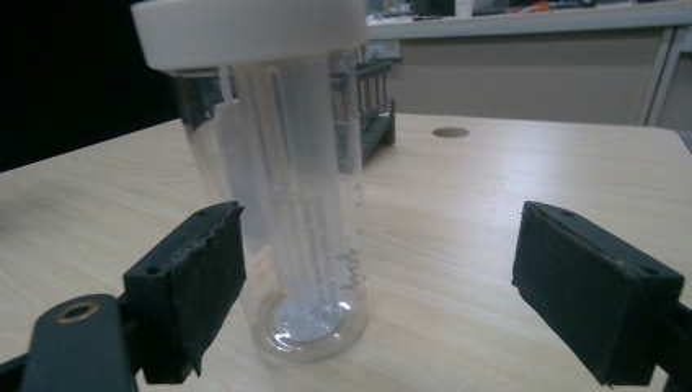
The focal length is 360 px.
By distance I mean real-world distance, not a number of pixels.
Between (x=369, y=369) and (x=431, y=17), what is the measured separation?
5.919 ft

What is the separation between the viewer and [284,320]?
17.1cm

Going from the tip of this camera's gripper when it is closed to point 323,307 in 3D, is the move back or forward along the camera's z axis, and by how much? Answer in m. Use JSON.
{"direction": "forward", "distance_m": 0.057}

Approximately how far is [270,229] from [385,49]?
71.21 inches

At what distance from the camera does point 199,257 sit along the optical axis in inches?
2.92

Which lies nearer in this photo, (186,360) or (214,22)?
(186,360)

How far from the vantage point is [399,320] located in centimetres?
20.7

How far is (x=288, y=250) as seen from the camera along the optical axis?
0.149 meters

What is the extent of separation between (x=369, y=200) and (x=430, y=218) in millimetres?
64

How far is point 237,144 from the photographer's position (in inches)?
4.98

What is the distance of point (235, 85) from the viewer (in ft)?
0.381

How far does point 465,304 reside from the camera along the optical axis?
214 mm

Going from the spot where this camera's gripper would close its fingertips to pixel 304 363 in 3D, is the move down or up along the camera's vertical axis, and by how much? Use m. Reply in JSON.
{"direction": "down", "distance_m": 0.082}

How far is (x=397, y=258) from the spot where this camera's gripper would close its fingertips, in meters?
0.156

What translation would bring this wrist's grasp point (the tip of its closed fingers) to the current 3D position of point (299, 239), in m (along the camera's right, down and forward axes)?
(-0.028, 0.011, 0.035)

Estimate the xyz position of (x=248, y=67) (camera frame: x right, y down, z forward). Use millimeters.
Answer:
(-31, -41, 113)

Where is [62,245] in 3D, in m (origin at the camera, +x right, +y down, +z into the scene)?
(-0.251, 0.045, 0.313)

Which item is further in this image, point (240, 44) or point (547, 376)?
point (547, 376)

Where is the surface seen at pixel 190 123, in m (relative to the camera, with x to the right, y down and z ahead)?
(-0.057, -0.027, 0.130)

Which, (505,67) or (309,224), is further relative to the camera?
(505,67)

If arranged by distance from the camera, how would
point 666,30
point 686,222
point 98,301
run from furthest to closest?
point 666,30 > point 686,222 > point 98,301

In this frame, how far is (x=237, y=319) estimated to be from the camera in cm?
21.9

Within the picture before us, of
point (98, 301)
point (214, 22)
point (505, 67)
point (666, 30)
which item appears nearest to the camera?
point (98, 301)

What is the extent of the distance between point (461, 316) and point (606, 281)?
0.493ft

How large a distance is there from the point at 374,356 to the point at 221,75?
15.4cm

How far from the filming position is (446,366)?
179 mm

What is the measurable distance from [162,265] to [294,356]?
5.45 inches
